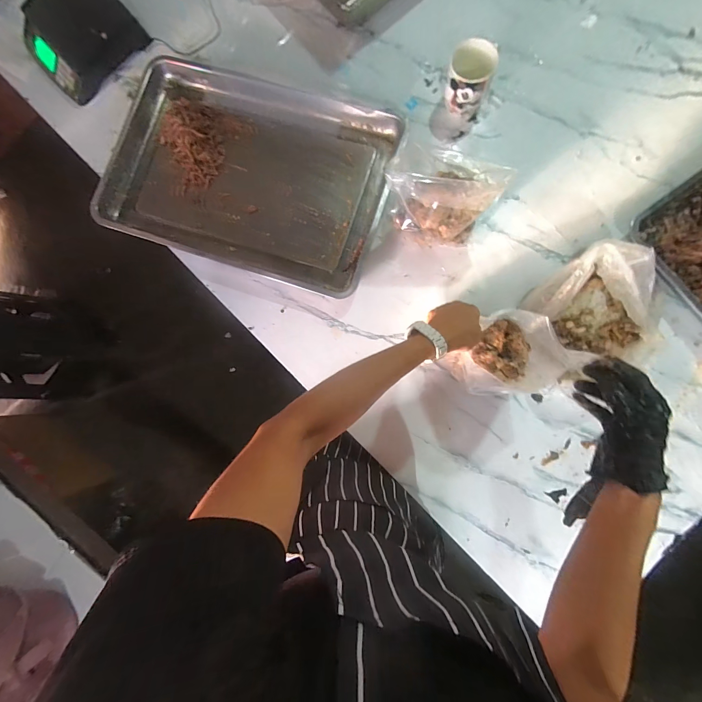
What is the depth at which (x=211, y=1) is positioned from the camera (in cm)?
72.6

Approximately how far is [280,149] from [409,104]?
28.7 cm

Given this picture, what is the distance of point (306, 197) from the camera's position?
68.1cm

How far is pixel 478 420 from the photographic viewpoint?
62.2 centimetres

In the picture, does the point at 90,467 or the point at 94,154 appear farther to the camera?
the point at 90,467

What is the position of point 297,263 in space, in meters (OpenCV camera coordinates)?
(-0.110, -0.182, 0.672)

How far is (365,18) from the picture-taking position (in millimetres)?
687

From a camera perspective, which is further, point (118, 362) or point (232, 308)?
point (118, 362)

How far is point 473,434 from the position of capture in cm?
62.3

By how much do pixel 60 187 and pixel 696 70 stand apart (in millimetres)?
2141

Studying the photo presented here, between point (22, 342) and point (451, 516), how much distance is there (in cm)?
157.7

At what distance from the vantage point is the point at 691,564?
4.135 feet

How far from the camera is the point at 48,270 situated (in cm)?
147.2

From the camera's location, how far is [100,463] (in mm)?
1316

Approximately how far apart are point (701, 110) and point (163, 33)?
3.715 feet

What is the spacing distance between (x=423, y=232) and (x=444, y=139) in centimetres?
23.1

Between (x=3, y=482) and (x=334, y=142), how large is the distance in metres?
1.03

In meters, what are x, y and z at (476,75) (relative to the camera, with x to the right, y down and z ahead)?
(0.227, -0.497, 0.588)

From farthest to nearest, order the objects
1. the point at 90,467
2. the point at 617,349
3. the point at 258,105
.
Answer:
the point at 90,467, the point at 258,105, the point at 617,349

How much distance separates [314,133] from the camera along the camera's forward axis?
0.69m

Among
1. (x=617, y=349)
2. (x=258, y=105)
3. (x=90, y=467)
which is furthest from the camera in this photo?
(x=90, y=467)

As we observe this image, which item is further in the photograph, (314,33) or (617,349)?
(314,33)

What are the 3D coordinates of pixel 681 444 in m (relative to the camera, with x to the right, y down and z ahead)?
(0.605, 0.171, 0.595)
